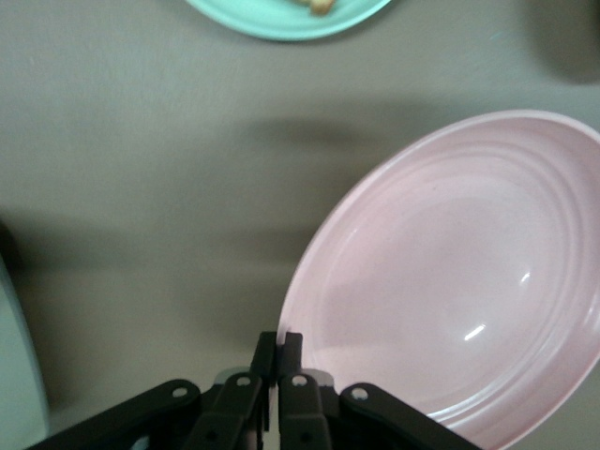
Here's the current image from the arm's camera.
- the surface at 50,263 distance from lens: 11.6 inches
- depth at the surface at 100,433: 3.6 inches
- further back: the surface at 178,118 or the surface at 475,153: the surface at 178,118
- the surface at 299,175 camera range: 11.1 inches
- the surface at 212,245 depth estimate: 11.7 inches
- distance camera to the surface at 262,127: 10.6 inches
